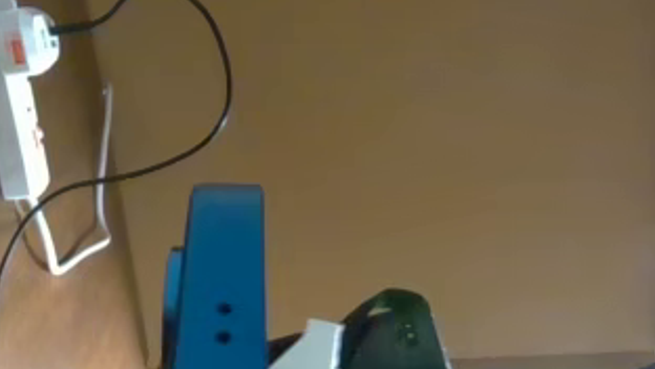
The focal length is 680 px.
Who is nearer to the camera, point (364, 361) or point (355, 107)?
Point (364, 361)

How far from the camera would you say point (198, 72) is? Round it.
Approximately 90 cm

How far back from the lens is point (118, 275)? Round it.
Approximately 88 cm

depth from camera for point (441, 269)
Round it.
Approximately 99 cm

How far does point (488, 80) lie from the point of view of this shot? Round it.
Approximately 91 cm

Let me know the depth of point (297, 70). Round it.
Approximately 90 cm

